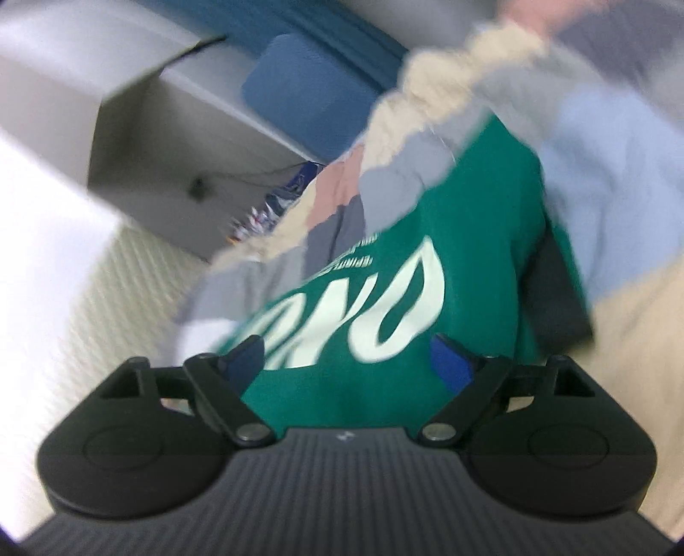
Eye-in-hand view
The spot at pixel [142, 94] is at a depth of 1068 millimetres.
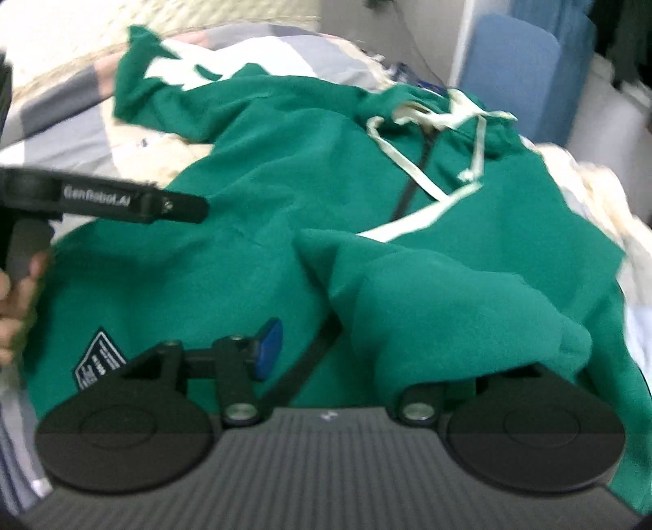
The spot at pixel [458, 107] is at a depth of 478 millimetres.
